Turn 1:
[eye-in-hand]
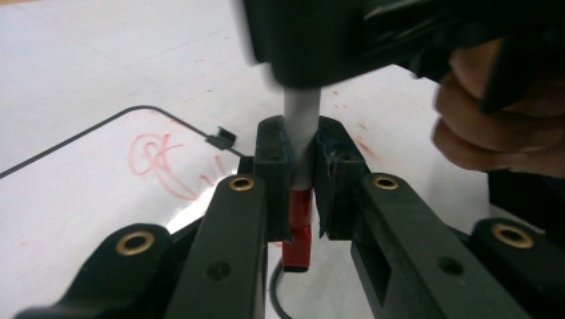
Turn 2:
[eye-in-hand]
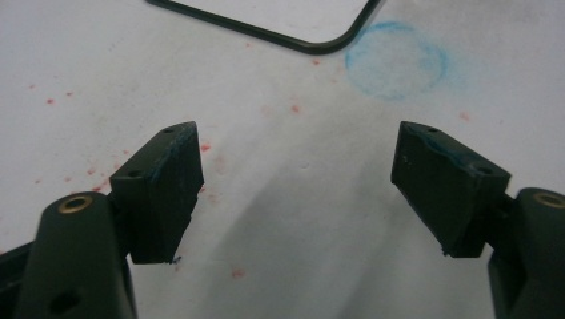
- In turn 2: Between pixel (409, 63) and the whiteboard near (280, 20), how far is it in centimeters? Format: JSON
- {"answer_cm": 7.2}
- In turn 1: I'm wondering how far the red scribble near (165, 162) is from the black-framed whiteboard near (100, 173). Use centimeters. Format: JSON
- {"answer_cm": 3.8}
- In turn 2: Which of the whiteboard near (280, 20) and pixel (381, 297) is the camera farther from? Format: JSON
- {"answer": "whiteboard near (280, 20)"}
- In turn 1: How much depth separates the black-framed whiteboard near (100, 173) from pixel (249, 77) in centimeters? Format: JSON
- {"answer_cm": 12.7}
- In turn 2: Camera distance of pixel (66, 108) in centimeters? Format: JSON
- {"answer_cm": 16.3}
